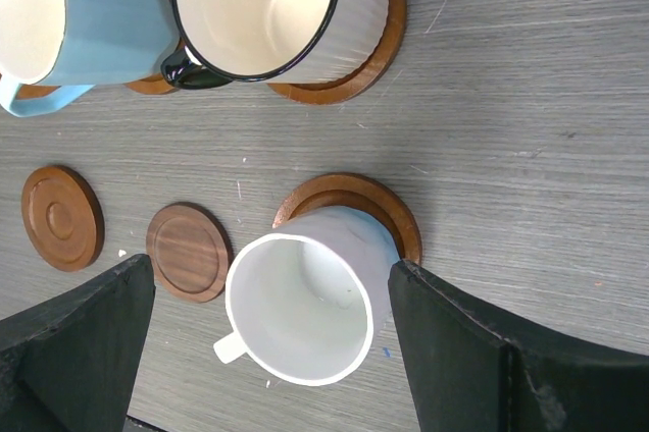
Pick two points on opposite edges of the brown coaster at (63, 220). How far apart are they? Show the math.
Actual size: about 10.6 cm
Edges: (46, 167), (80, 269)
Size in pixels = sqrt((80 - 46)^2 + (269 - 167)^2) = 108 px
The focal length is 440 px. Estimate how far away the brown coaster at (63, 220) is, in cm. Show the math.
Distance from the camera = focal length * actual size / size in pixels = 440 * 10.6 / 108 = 43.2 cm
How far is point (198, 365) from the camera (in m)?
0.416
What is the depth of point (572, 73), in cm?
23.8
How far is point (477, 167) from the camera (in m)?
0.270
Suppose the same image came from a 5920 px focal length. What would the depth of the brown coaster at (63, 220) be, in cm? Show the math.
Distance from the camera = focal length * actual size / size in pixels = 5920 * 10.6 / 108 = 581.0 cm
